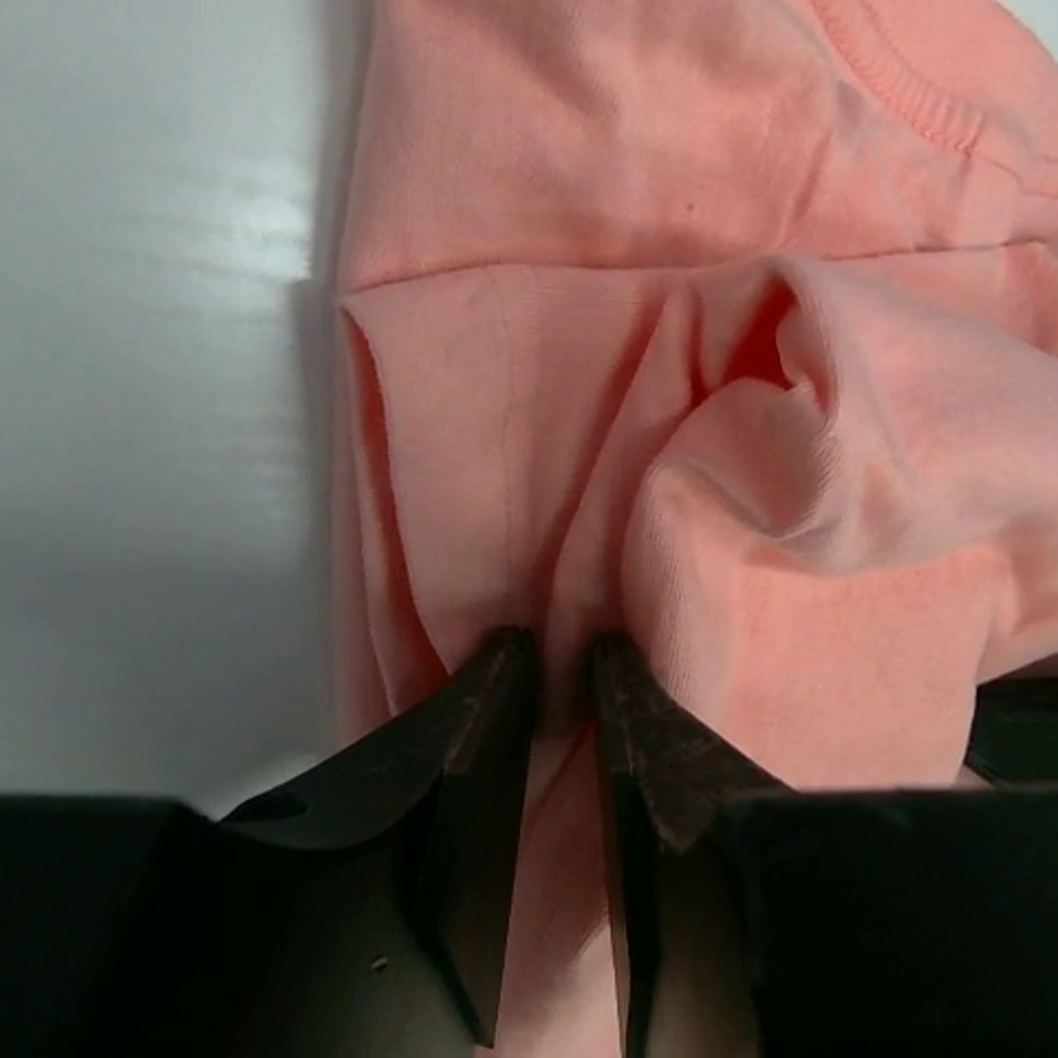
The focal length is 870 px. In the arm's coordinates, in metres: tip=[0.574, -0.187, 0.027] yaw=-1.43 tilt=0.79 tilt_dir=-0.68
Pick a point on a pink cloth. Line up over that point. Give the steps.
Pink cloth: at (779, 325)
Spot straight below the gripper: (552, 635)
Error right in the picture ≈ 0.034 m
Error up in the picture ≈ 0.052 m
Picture right, in the arm's axes = (cos(yaw), sin(yaw)) = (cos(-1.43), sin(-1.43)) = (0.140, -0.990)
Picture up, in the arm's axes = (-sin(yaw), cos(yaw)) = (0.990, 0.140)
Move = error right × picture right + error up × picture up = 0.034 × (0.140, -0.990) + 0.052 × (0.990, 0.140) = (0.056, -0.026) m
Target = tip + move = (0.574, -0.187) + (0.056, -0.026) = (0.630, -0.213) m
Length of the move = √(0.056² + (-0.026)²) = 0.062 m
Already lined up (within 0.02 m)? 0.062 ≥ 0.02, so no
